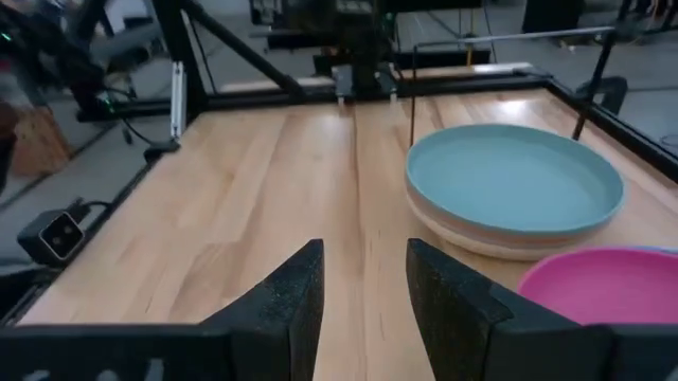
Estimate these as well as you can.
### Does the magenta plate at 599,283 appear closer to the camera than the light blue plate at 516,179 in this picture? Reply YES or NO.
YES.

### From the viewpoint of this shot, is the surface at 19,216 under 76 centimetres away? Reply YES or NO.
NO.

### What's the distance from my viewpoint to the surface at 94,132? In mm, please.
Roughly 2497 millimetres.

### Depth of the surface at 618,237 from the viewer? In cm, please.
Roughly 34.8 centimetres.

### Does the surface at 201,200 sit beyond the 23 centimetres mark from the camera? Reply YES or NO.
YES.

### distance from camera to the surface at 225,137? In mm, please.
Roughly 607 millimetres.

